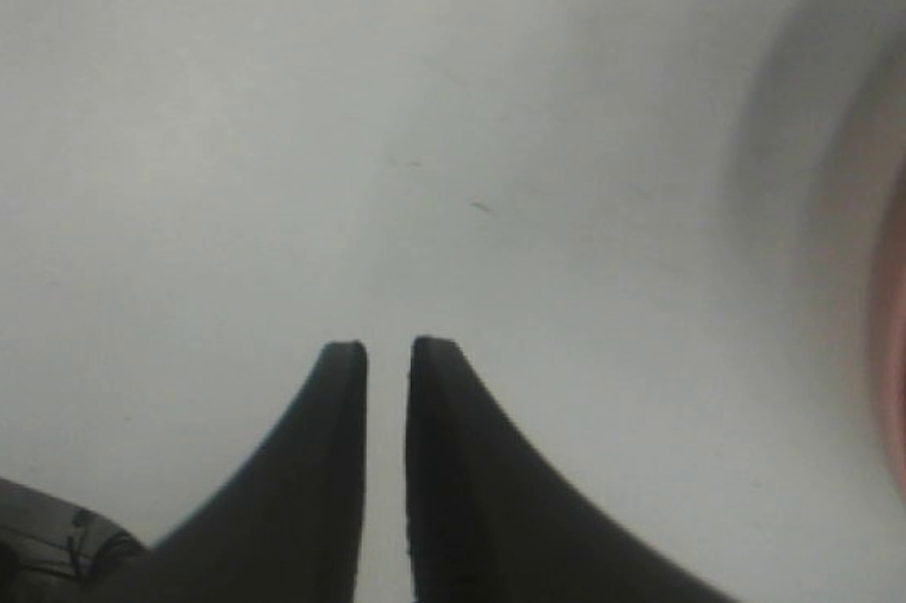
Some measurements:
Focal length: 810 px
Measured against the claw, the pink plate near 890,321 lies right.
